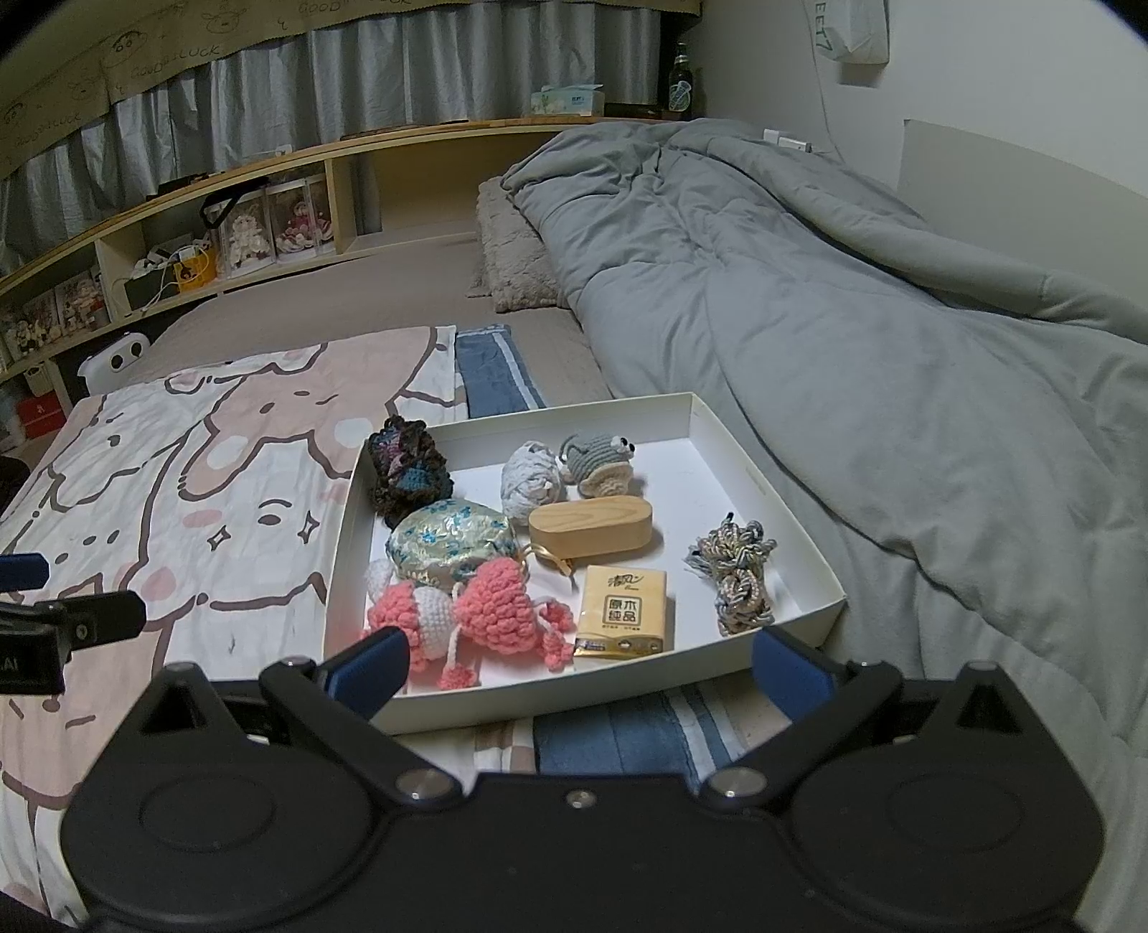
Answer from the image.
Give me the width of the white yarn ball near (532, 481), please.
(A) 5.4 centimetres (B) 12.0 centimetres
Answer: A
Need the closer of the white yarn ball near (532, 481) and the shallow white cardboard box to the camera.
(A) the white yarn ball (B) the shallow white cardboard box
Answer: A
